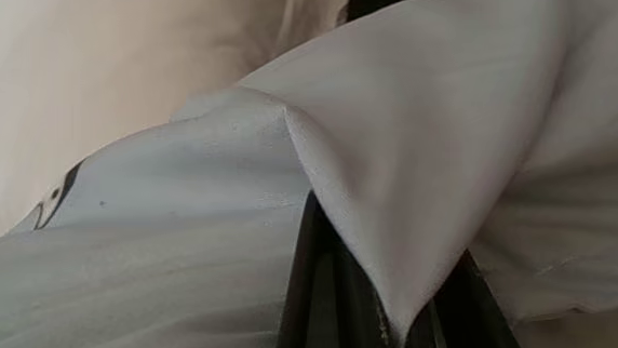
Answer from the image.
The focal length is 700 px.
<question>Find the distance between point x=111, y=63 and the camera.</question>
<answer>64.2 centimeters</answer>
<question>What is the direct line distance between point x=31, y=184 and point x=111, y=63?</question>
<answer>12.9 centimeters</answer>
<question>what depth is point x=89, y=61 at</question>
<answer>64.1 centimeters</answer>
<question>Quick one: depth of point x=21, y=56?</question>
<answer>65.0 centimeters</answer>
<question>Is point x=31, y=184 in excess of 120 centimeters from the lens?</question>
<answer>no</answer>
<question>Between point x=76, y=2 and point x=89, y=61, what's the distance?</question>
<answer>6.8 centimeters</answer>
